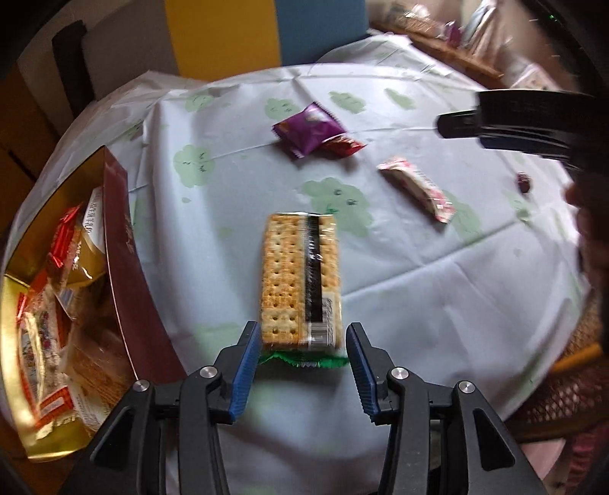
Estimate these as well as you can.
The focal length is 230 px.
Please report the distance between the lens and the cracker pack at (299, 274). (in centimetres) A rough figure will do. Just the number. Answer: 13
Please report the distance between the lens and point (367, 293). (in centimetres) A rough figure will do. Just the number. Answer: 15
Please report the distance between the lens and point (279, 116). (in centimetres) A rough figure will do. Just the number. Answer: 22
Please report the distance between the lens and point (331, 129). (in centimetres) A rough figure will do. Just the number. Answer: 18
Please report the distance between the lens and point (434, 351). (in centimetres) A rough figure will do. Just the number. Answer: 13
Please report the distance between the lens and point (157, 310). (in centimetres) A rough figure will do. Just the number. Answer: 14
